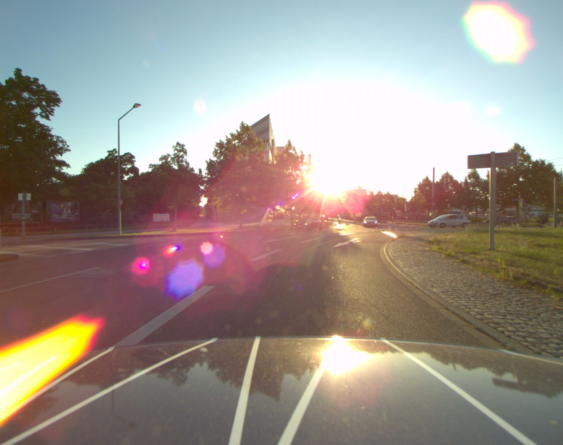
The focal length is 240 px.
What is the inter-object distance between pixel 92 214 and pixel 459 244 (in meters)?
37.1

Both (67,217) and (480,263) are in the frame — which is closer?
(480,263)

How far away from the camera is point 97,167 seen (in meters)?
40.1

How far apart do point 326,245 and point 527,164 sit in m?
59.4

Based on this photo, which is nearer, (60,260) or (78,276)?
(78,276)

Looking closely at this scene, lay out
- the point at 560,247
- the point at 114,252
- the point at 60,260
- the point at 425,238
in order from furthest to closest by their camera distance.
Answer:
the point at 425,238
the point at 114,252
the point at 560,247
the point at 60,260

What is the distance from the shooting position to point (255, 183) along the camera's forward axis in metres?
27.9

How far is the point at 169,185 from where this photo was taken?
2182cm

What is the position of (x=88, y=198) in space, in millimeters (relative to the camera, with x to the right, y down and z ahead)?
(-26641, -3270, 30807)

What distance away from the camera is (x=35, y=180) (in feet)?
67.1

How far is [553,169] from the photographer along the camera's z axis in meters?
47.6

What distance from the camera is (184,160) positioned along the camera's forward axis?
22.9 meters

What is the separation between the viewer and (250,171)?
30879 millimetres

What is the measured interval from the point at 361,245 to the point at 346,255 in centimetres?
350

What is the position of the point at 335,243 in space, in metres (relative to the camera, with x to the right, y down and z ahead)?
(2.92, 1.15, 14.13)

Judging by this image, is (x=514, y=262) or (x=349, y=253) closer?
(x=514, y=262)

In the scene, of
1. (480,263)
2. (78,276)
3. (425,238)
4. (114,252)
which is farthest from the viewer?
(425,238)

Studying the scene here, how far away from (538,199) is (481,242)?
54.9m

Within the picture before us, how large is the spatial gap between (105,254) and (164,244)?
3761 mm

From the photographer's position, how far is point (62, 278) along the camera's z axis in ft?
20.5

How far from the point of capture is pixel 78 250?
11.6m

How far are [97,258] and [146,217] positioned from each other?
4108 centimetres

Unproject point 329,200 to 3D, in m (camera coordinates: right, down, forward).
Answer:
(11.11, -5.43, 60.11)
